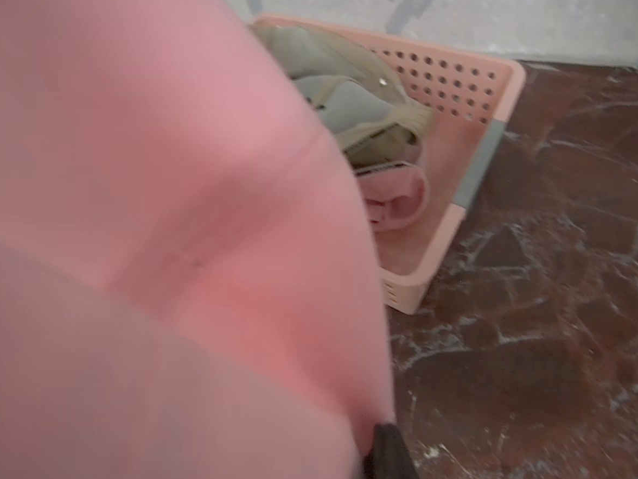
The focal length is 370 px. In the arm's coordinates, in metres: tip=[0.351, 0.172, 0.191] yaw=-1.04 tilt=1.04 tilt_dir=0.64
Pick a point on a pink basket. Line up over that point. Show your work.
Pink basket: pixel (470, 84)
Where the gripper would land: (409, 464)
Error right in the picture ≈ 0.078 m
Error up in the picture ≈ 0.280 m
Picture right, in the arm's axes = (cos(yaw), sin(yaw)) = (cos(-1.04), sin(-1.04)) = (0.506, -0.862)
Picture up, in the arm's axes = (-sin(yaw), cos(yaw)) = (0.862, 0.506)
Move = error right × picture right + error up × picture up = 0.078 × (0.506, -0.862) + 0.280 × (0.862, 0.506) = (0.281, 0.074) m
Target = tip + move = (0.351, 0.172) + (0.281, 0.074) = (0.632, 0.246) m
Length of the move = √(0.281² + 0.074²) = 0.291 m
Lined up before moving (within 0.02 m)? 0.291 ≥ 0.02, so no
